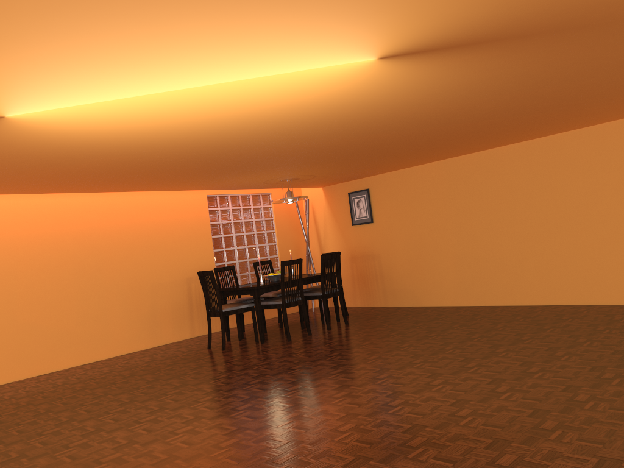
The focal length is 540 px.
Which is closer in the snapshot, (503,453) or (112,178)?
(503,453)

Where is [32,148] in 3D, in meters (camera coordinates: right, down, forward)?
(-1.69, -0.51, 3.26)

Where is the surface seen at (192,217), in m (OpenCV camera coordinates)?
(-1.47, -0.21, 6.64)

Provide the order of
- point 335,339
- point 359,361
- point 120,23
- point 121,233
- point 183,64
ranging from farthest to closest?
point 121,233
point 335,339
point 359,361
point 183,64
point 120,23

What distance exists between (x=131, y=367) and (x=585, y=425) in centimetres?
398

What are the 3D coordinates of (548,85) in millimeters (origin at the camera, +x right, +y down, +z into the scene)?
(1441, -909, 3297)

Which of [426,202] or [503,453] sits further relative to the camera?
[426,202]

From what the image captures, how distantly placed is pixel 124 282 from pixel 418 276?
3.46 meters

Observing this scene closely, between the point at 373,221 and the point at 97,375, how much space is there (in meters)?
3.80

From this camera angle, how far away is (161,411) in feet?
11.3

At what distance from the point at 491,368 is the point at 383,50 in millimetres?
2162

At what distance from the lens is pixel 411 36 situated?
219cm

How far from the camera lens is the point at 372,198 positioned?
708 cm

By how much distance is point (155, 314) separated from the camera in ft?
20.2

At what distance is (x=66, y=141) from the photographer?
3187 mm

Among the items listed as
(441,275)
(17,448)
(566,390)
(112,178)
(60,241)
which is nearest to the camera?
(566,390)

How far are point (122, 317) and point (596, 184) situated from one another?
5032 mm

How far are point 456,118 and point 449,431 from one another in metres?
2.34

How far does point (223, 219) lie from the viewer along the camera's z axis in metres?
6.98

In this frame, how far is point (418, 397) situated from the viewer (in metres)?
3.04

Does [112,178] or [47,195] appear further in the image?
[47,195]

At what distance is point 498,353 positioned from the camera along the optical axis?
381 cm

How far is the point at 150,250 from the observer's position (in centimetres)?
621
